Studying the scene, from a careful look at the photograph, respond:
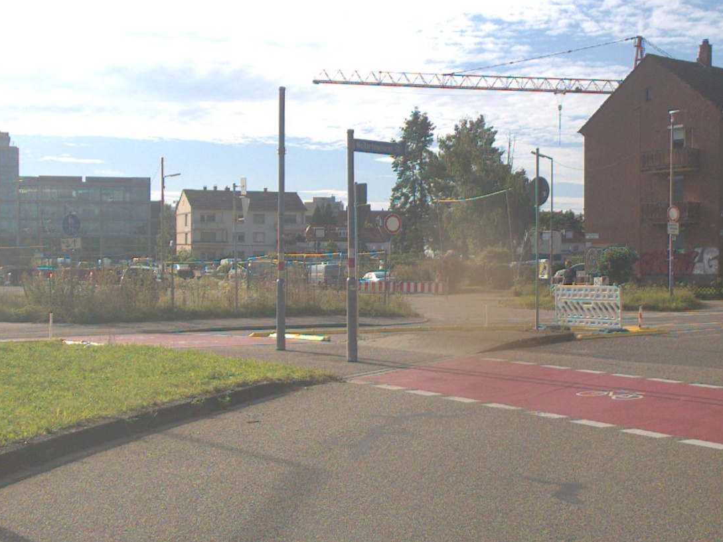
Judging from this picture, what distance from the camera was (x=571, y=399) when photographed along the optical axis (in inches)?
503

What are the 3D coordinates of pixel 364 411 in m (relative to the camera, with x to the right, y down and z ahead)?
(0.03, 1.44, 11.50)

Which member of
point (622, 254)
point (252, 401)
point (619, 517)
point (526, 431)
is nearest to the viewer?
point (619, 517)

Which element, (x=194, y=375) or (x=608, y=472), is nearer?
(x=608, y=472)

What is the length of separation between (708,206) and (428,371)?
155 feet

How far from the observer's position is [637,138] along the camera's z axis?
62816mm

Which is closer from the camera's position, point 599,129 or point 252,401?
point 252,401

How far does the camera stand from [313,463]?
8.45 m

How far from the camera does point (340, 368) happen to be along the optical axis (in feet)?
53.5

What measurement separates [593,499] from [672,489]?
0.70 m

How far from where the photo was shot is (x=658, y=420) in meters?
11.0

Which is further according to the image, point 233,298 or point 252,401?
point 233,298

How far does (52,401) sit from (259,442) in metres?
2.27

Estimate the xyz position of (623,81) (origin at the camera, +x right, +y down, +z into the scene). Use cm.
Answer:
(1548, -1067, 6354)

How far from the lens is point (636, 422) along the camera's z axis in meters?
10.9

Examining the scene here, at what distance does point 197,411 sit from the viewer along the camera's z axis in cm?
1105

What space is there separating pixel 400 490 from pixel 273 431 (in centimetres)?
277

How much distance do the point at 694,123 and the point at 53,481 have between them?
5691 cm

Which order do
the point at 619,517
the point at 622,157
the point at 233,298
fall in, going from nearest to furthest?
1. the point at 619,517
2. the point at 233,298
3. the point at 622,157

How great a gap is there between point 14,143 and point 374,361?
902 cm

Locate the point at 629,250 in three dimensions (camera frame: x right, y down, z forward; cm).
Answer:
(1458, -107, 5834)

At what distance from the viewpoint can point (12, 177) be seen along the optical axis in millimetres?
9338

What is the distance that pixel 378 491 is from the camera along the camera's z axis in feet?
24.2
